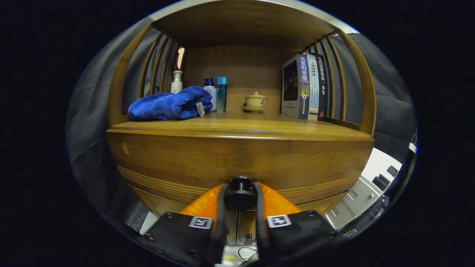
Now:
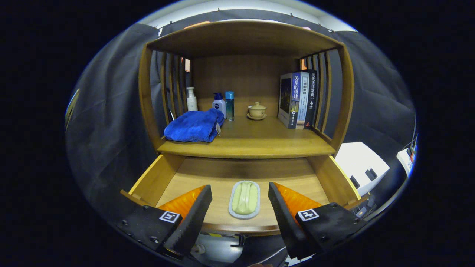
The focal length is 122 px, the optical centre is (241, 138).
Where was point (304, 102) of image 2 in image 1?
[315, 85]
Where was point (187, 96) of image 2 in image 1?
[172, 80]
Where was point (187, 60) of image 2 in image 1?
[181, 48]
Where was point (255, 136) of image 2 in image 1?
[254, 119]
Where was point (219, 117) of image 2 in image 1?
[205, 97]
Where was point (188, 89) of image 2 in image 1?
[175, 72]
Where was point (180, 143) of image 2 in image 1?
[143, 121]
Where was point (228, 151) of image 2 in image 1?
[206, 126]
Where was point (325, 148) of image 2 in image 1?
[353, 133]
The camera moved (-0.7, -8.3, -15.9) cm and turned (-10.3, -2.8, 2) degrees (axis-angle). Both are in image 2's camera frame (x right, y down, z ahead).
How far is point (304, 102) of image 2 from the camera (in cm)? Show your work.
In image 1: (315, 85)
Lens distortion: too large to triangulate
Depth ≈ 39.2 cm
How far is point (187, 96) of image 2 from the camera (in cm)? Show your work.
In image 1: (172, 80)
Lens distortion: too large to triangulate
Depth ≈ 47.7 cm
